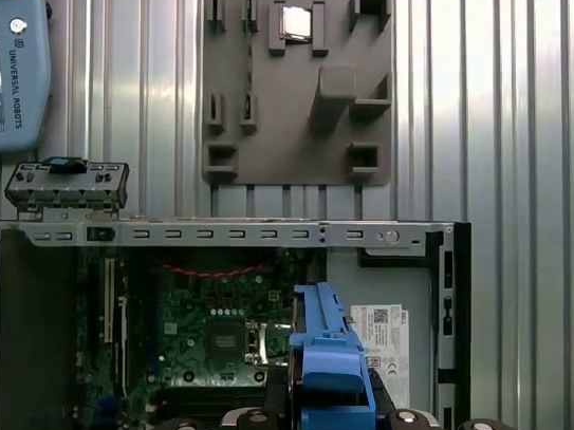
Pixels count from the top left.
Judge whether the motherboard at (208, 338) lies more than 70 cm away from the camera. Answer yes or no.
no

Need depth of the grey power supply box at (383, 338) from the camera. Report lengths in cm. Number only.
30.5

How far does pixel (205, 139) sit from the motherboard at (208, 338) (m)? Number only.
0.212

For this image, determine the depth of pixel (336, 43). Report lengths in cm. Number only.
45.4

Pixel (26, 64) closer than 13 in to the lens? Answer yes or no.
no

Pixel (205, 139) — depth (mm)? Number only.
452

